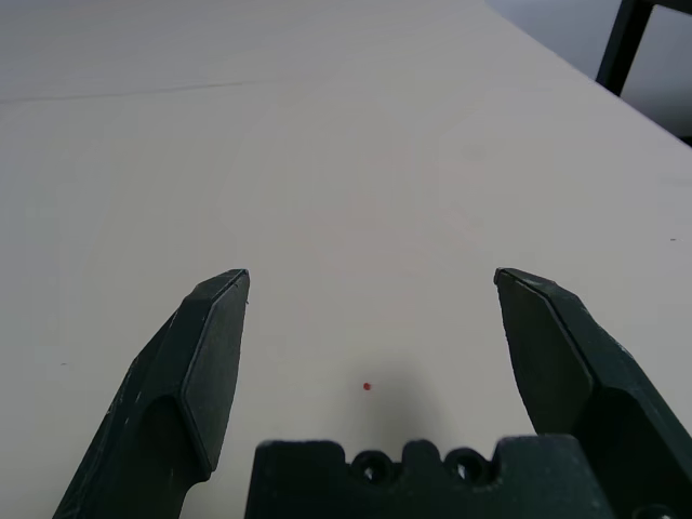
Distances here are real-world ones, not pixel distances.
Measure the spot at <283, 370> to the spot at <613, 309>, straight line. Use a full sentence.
In the real scene, the spot at <283, 370> and the spot at <613, 309> are separated by 15.6 cm, point to point.
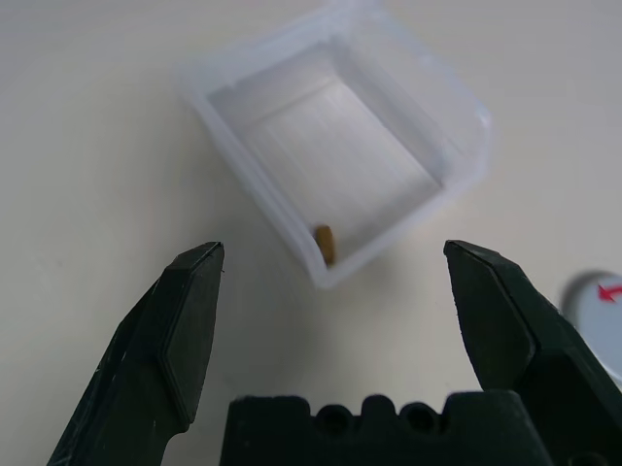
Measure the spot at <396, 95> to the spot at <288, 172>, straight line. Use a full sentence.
In the real scene, the spot at <396, 95> and the spot at <288, 172> are separated by 7.6 cm, point to point.
